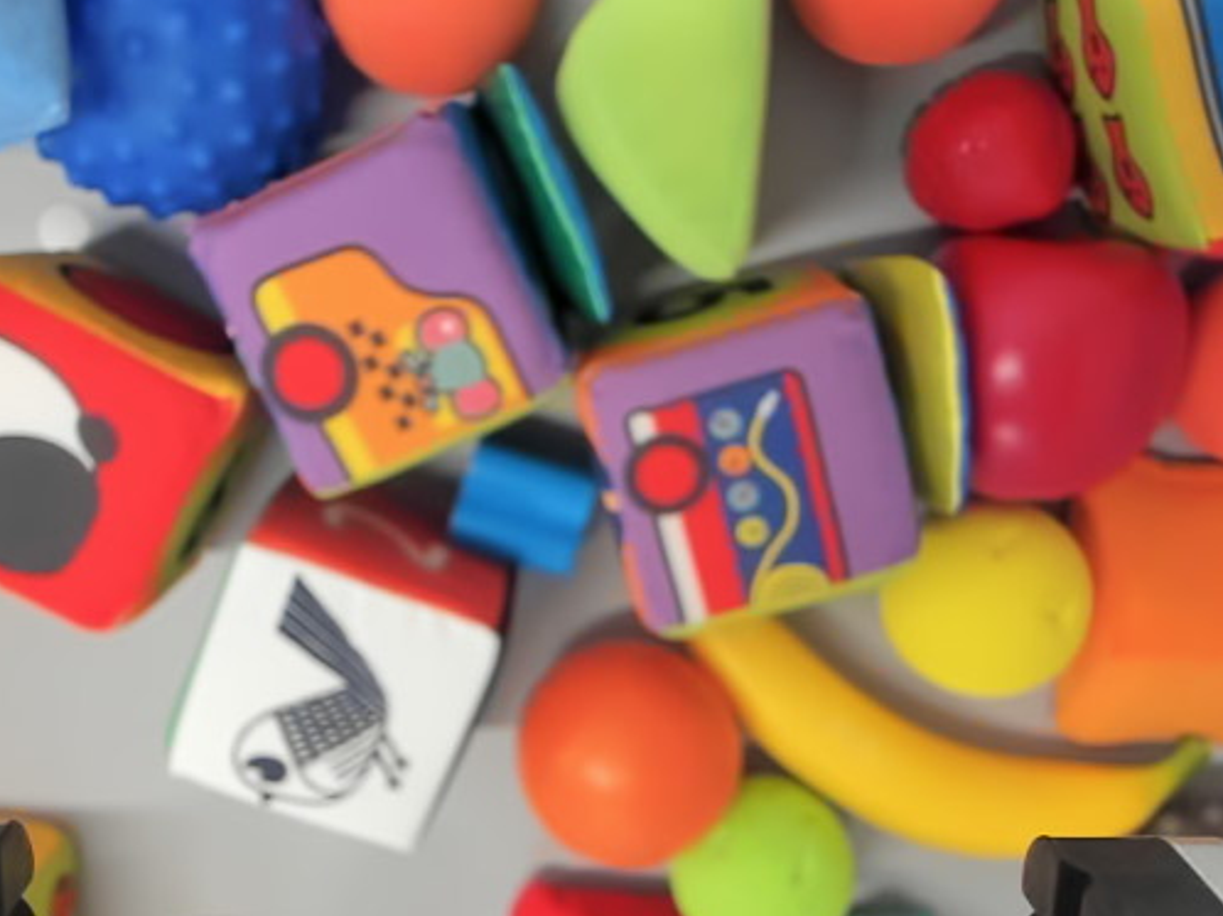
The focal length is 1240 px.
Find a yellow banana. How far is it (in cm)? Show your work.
Location: (931, 789)
Opposite edges: (736, 700), (1149, 817)
Apparent size = √((1149 - 736)² + (817 - 700)²) = 429 px
Actual size ≈ 14.7 cm
Depth = focal length · actual size / apparent size = 1240 · 14.7 / 429 = 42.5 cm
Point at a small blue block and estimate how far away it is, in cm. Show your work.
Location: (521, 507)
Opposite edges: (463, 487), (589, 531)
Apparent size = √((589 - 463)² + (531 - 487)²) = 133 px
Actual size ≈ 4.1 cm
Depth = focal length · actual size / apparent size = 1240 · 4.1 / 133 = 38.2 cm
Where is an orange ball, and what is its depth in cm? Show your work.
Location: (632, 750)
Opposite edges: (550, 672), (708, 830)
Apparent size = √((708 - 550)² + (830 - 672)²) = 223 px
Actual size ≈ 7.0 cm
Depth = focal length · actual size / apparent size = 1240 · 7.0 / 223 = 38.9 cm
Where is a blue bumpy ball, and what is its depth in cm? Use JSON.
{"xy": [200, 38], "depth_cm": 30.2}
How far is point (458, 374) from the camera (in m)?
0.32
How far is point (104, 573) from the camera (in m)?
0.34
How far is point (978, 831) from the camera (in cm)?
41.1
